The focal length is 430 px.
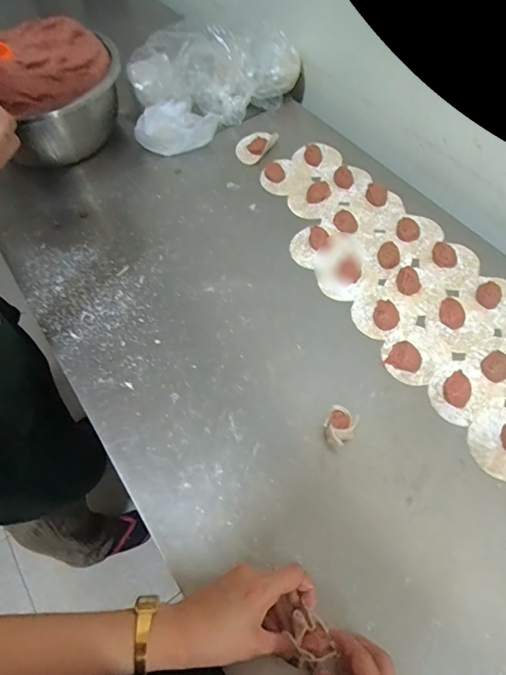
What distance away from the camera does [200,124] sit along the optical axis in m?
0.724

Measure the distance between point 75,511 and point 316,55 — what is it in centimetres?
100.1

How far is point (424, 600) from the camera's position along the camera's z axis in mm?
418

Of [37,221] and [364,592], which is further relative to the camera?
[37,221]

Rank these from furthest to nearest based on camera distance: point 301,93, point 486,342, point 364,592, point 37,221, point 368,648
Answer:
point 301,93
point 37,221
point 486,342
point 364,592
point 368,648

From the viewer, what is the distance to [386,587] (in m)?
0.425

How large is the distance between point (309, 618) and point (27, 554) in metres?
1.084

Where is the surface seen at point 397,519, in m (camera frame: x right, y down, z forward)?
(0.152, 0.191, 0.455)

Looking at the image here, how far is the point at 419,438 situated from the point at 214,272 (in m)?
0.353

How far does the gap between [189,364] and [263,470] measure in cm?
16.7

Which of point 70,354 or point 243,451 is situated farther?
point 70,354

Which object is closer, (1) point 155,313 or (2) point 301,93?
(1) point 155,313

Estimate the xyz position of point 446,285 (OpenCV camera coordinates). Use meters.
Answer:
(0.267, -0.071, 0.597)

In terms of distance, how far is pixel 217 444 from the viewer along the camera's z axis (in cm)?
50.7

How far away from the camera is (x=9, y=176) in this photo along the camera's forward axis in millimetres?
679

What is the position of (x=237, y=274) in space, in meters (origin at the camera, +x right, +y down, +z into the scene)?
(-0.022, -0.092, 0.629)

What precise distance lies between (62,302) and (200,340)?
214mm

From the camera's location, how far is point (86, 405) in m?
0.545

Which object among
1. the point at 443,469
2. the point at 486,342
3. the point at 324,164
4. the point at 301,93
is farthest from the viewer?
the point at 301,93

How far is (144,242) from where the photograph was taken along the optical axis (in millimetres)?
666

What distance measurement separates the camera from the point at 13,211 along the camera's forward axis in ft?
2.464

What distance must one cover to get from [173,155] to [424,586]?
717 millimetres

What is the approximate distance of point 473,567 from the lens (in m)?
0.430
